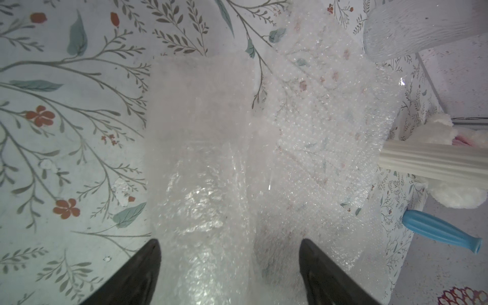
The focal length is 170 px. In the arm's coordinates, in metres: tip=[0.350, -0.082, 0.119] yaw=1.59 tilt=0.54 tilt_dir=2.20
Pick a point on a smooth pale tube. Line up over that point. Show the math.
Smooth pale tube: at (407, 27)
Going straight down, the gripper lands at: (189, 183)
Error right in the image ≈ 0.321 m
Error up in the image ≈ 0.192 m
Image right, in the arm's axes = (cos(yaw), sin(yaw)) = (cos(1.59), sin(1.59)) = (-0.019, 1.000)
Image up, in the arm's axes = (-sin(yaw), cos(yaw)) = (-1.000, -0.019)
Move = error right × image right + error up × image up = 0.321 × (-0.019, 1.000) + 0.192 × (-1.000, -0.019) = (-0.198, 0.317) m
Goal = tip + move = (0.350, -0.082) + (-0.198, 0.317) = (0.152, 0.235) m
Distance to move = √((-0.198)² + 0.317²) = 0.374 m
Already lined up (within 0.02 m)? 0.374 ≥ 0.02, so no
